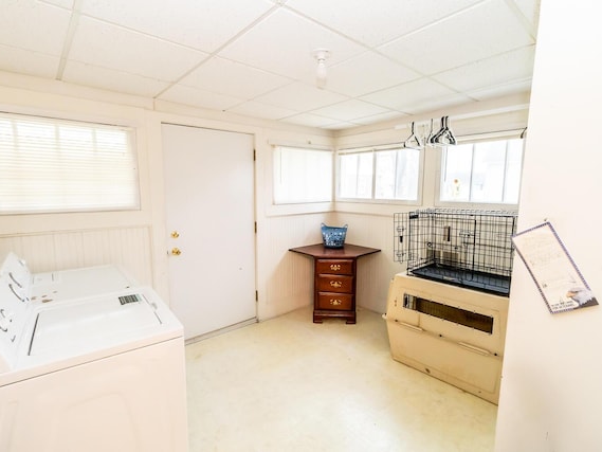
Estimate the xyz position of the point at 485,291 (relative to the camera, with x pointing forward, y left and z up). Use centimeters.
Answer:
(216, -129, -46)

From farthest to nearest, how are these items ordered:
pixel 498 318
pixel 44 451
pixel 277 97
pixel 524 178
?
pixel 277 97, pixel 498 318, pixel 44 451, pixel 524 178

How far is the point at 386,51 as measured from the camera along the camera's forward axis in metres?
1.64

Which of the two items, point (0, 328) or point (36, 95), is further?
point (36, 95)

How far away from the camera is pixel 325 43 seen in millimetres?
1548

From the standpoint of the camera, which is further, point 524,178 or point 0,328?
point 0,328

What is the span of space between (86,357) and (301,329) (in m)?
2.32

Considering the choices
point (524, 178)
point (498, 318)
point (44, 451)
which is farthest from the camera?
point (498, 318)

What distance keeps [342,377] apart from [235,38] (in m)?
2.41

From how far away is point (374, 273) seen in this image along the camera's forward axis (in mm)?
3691

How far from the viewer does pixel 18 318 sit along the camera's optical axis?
1.37 m

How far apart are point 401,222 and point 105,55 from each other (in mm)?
2821

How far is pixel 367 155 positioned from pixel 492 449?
2884 millimetres

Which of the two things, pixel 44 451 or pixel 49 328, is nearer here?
pixel 44 451

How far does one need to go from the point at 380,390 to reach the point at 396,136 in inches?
95.7

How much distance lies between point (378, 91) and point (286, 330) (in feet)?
7.97

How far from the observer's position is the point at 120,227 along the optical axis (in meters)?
2.51

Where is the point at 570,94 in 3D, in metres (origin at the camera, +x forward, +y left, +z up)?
(0.65, -0.57, 0.28)

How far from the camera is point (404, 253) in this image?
3186 millimetres

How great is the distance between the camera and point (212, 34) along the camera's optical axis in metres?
1.47

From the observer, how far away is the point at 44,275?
2086mm

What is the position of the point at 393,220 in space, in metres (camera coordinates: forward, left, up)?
(3.41, -1.01, 0.06)

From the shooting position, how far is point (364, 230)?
12.3ft
